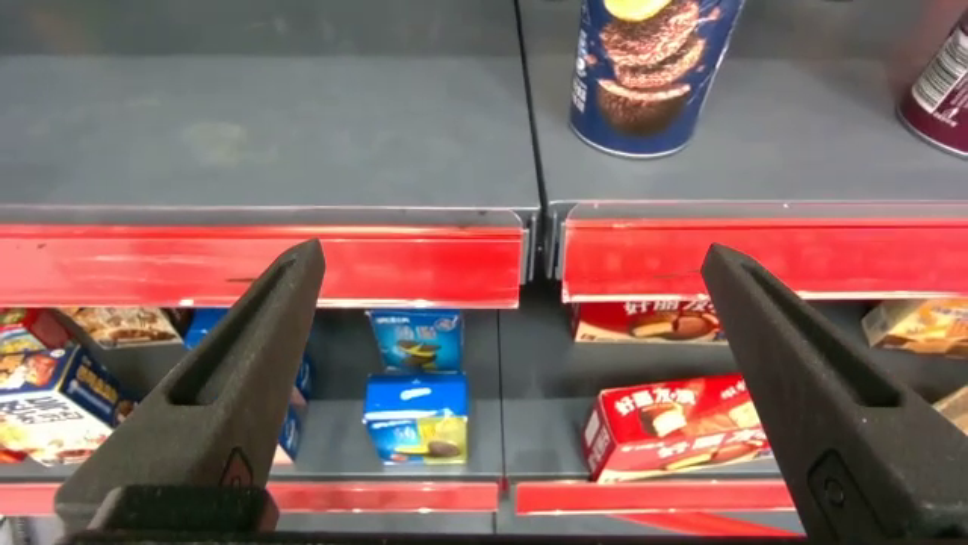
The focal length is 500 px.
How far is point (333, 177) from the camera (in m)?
0.246
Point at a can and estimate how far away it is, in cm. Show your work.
Position in the image: (654, 43)
Edge pixels: (573, 78), (713, 78)
Apparent size = 713 - 573 = 140 px
Actual size ~ 6.2 cm
Depth = focal length * actual size / apparent size = 500 * 6.2 / 140 = 22.1 cm
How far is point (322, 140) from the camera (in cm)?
26.4
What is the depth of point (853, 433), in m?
0.073
